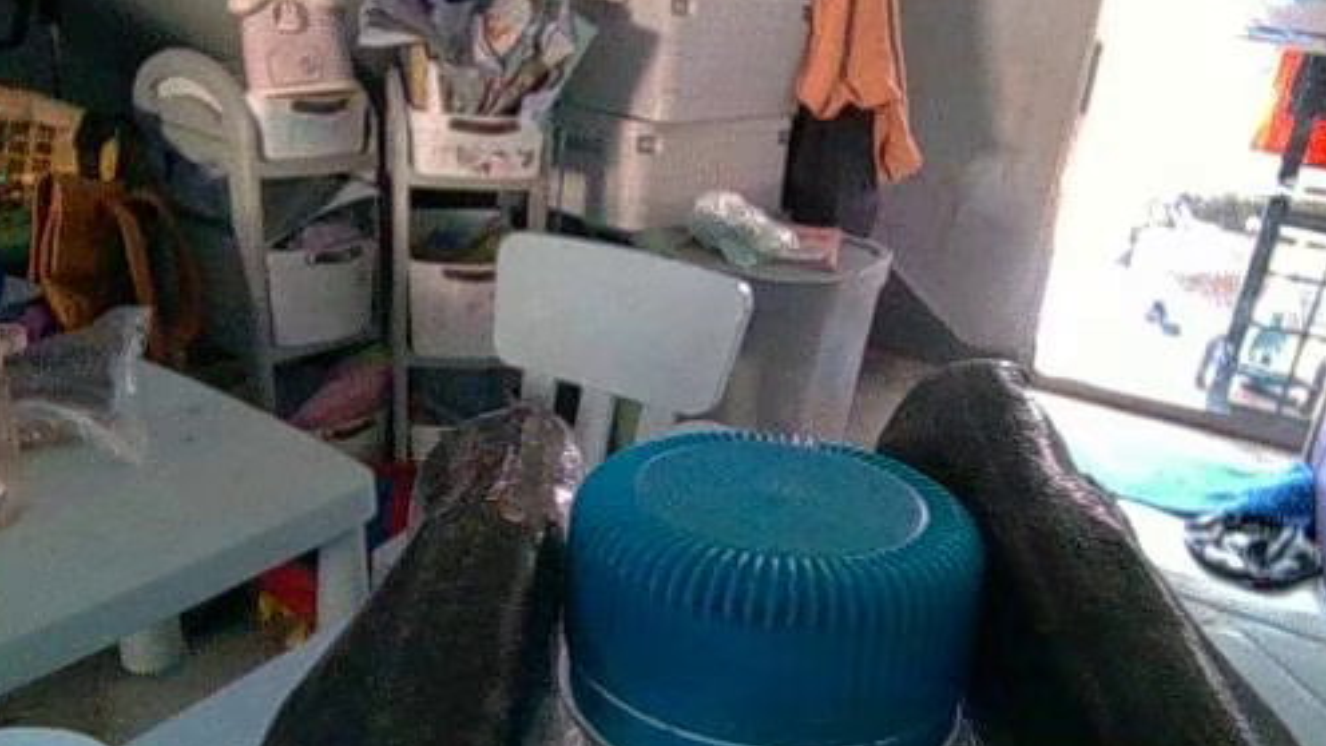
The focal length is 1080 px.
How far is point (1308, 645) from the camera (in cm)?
49.1
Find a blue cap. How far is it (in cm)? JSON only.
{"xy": [771, 592], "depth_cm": 6.9}
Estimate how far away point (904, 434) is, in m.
0.098
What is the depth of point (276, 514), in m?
0.986
